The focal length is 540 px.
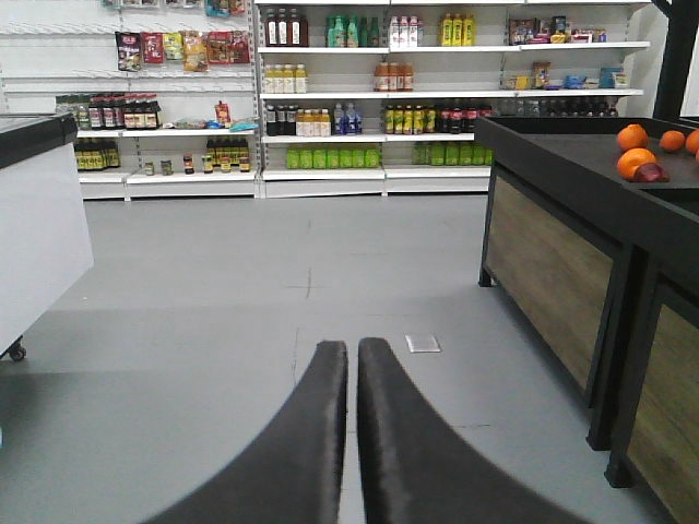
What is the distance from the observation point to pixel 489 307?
2.259m

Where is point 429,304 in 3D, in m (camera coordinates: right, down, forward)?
(0.352, 0.253, 2.302)

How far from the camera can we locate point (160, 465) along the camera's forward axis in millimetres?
1426

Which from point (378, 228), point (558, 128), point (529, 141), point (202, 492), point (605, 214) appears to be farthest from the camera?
point (378, 228)

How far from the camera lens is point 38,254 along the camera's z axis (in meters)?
1.510

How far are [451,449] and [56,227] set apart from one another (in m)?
1.769

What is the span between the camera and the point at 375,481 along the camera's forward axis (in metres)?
0.086

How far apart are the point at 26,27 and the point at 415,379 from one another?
3746 mm

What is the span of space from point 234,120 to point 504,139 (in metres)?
2.639

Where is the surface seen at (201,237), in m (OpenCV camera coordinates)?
(-0.842, -0.043, 3.132)

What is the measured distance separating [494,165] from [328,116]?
183.0 centimetres

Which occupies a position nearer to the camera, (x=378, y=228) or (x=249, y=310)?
(x=249, y=310)

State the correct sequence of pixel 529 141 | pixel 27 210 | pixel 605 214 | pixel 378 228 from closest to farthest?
pixel 605 214 < pixel 27 210 < pixel 529 141 < pixel 378 228

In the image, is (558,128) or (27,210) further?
(558,128)

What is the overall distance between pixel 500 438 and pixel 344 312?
2.886 ft

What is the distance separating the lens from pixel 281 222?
3.380 metres

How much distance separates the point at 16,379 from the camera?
180.9cm

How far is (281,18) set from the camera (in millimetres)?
3614

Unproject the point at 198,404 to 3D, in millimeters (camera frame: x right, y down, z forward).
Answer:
(-456, 490, 1666)

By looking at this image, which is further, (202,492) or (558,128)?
(558,128)

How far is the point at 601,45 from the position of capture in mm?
3705

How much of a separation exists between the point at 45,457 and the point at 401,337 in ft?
3.878

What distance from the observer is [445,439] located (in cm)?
8.0
